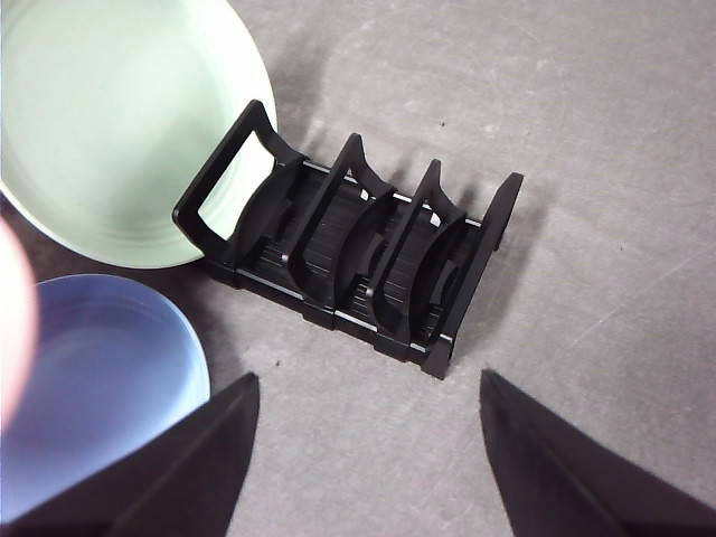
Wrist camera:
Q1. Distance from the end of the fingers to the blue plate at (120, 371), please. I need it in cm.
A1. approximately 29 centimetres

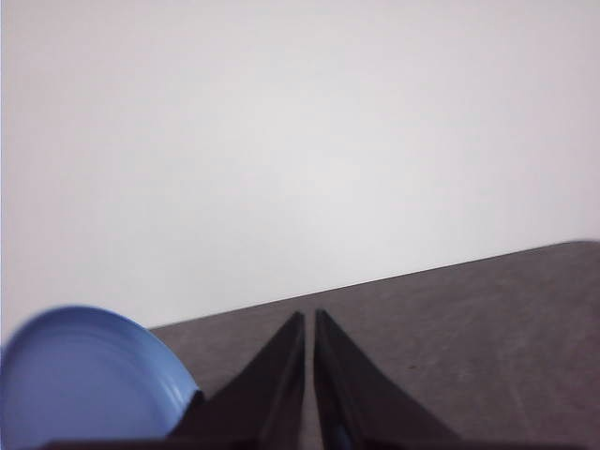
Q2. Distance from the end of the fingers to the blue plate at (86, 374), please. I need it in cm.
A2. approximately 32 centimetres

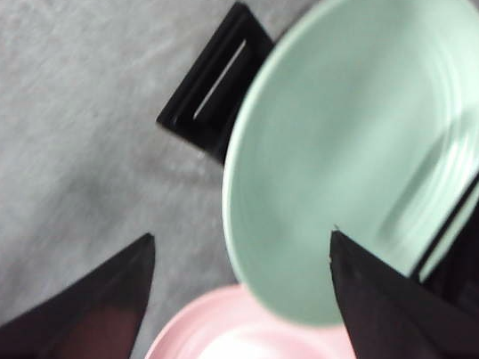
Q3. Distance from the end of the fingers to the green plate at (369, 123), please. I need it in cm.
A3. approximately 15 centimetres

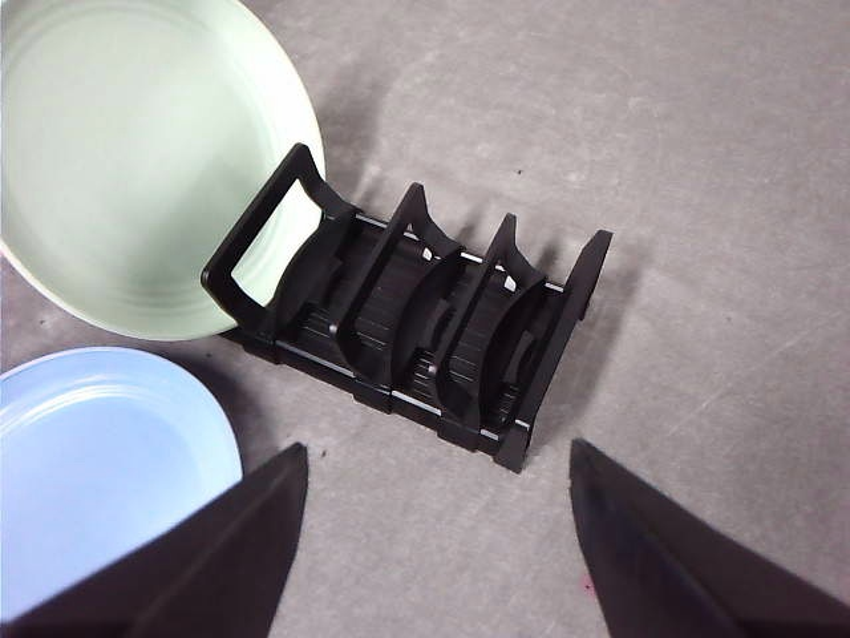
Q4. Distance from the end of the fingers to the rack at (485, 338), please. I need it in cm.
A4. approximately 23 centimetres

